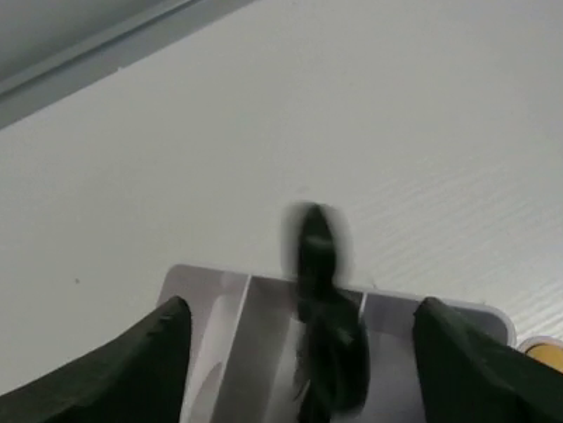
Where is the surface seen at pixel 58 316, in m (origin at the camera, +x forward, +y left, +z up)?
(0.337, 0.134, -0.064)

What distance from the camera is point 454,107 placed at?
0.328 metres

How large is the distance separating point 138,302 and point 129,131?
115 millimetres

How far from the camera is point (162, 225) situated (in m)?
0.342

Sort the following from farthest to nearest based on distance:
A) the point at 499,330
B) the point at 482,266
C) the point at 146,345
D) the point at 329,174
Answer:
1. the point at 329,174
2. the point at 482,266
3. the point at 499,330
4. the point at 146,345

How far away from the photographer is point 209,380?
0.299 meters

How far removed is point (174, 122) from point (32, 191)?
0.104m

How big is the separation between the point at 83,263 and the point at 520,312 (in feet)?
0.840

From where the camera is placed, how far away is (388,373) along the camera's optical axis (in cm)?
19.2

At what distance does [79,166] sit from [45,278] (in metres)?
0.076

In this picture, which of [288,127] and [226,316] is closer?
[226,316]

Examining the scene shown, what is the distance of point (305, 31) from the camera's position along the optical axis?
1.203ft

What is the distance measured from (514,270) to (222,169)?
0.593 ft

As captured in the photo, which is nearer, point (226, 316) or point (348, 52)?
point (226, 316)

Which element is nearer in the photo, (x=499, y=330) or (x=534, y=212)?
(x=499, y=330)

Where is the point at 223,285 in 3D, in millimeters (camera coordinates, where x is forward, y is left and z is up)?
(290, 30, -39)

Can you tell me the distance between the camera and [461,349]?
0.336 feet

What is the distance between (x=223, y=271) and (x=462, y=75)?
19.9 cm

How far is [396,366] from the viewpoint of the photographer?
192 millimetres

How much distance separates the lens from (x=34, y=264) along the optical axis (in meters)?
0.352

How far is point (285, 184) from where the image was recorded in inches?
13.15

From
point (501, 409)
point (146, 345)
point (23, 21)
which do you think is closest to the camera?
point (501, 409)

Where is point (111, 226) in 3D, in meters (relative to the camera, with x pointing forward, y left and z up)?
(0.349, 0.106, -0.010)
